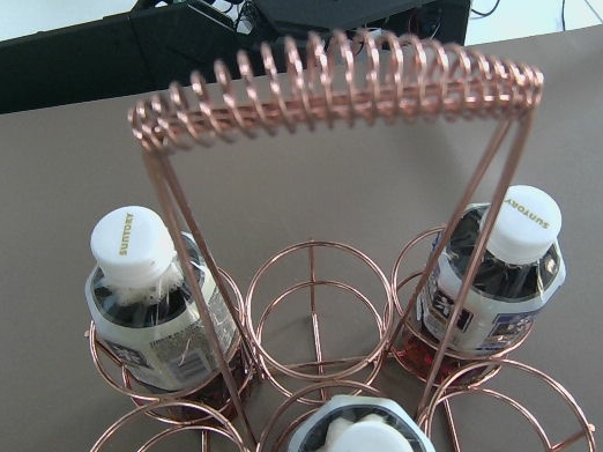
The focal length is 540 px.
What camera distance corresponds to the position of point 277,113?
117mm

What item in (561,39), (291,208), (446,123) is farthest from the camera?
(561,39)

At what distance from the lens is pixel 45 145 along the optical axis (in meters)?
0.537

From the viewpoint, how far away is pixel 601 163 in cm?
50.4

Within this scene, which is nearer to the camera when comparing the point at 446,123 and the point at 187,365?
the point at 187,365

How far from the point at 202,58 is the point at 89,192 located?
22.2cm

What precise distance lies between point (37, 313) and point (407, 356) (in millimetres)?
295

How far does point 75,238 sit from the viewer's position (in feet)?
1.563

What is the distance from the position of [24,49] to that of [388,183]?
1.300 feet

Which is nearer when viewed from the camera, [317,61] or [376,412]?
[317,61]

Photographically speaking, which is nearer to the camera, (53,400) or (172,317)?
(172,317)

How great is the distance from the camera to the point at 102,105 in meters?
0.564

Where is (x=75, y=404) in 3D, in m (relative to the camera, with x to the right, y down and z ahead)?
(-0.164, 0.130, 0.399)

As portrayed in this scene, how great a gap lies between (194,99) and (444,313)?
20.2 centimetres

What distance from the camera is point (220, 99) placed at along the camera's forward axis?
0.117 meters

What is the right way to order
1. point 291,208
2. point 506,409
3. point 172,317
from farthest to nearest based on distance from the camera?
point 291,208
point 506,409
point 172,317

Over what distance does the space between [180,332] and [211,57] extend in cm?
46.2

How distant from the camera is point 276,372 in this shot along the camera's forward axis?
40.6 centimetres

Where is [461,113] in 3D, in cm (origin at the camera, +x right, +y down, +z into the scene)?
(3.6, -2.5, 11.8)

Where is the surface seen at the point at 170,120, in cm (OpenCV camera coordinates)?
(-2.8, -2.3, 11.8)

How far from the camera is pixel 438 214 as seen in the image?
0.479 meters

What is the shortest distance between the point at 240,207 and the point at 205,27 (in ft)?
0.782

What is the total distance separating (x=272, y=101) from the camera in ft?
0.382
